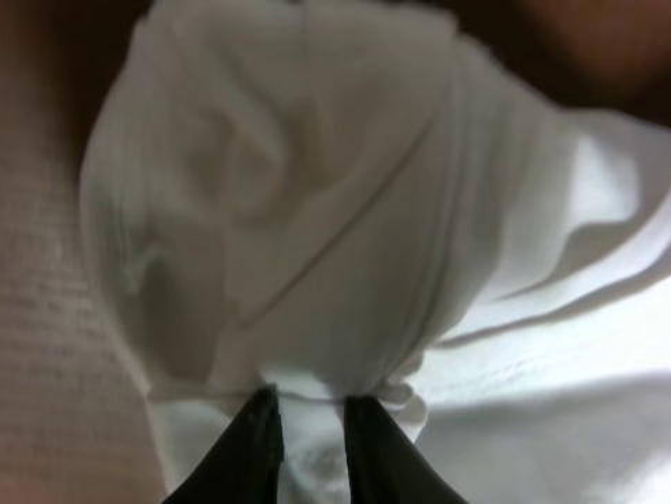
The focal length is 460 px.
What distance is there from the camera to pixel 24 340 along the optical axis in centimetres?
10.5

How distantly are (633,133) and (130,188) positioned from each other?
132mm

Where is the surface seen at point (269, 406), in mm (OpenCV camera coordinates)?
(-13, 29, 86)

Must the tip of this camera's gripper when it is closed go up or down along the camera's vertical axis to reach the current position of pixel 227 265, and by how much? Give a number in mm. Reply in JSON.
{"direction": "up", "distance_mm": 31}

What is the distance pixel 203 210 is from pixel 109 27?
0.04m

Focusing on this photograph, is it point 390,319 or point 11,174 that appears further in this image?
point 390,319

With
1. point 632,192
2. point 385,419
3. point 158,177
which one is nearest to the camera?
point 385,419

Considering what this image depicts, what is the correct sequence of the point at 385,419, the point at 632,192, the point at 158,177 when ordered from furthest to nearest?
the point at 632,192
the point at 158,177
the point at 385,419

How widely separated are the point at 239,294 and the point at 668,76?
125mm

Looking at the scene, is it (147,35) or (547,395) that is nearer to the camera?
(147,35)

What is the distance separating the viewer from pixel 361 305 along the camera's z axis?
11.1cm

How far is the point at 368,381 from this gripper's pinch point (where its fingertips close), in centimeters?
2.3

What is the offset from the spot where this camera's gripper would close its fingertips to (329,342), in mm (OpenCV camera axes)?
(4, -12, 15)

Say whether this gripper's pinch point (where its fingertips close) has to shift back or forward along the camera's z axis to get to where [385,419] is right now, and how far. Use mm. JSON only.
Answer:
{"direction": "back", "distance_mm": 17}

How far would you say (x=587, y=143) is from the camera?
123mm

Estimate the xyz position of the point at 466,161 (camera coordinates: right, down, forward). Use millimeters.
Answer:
(32, -23, 115)

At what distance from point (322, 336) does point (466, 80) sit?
7.1cm

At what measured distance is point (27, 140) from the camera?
89mm

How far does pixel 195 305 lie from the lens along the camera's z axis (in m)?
0.11

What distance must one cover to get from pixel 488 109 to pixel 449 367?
0.234ft

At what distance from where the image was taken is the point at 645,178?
0.13 metres

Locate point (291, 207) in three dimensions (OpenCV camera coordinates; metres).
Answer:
(-0.011, -0.010, 0.108)

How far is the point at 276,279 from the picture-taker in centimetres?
10.9

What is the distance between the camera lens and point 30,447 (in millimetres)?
117

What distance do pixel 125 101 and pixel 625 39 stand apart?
0.12 metres

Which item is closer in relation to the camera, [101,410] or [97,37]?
[97,37]

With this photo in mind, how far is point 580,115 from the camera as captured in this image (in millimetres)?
121
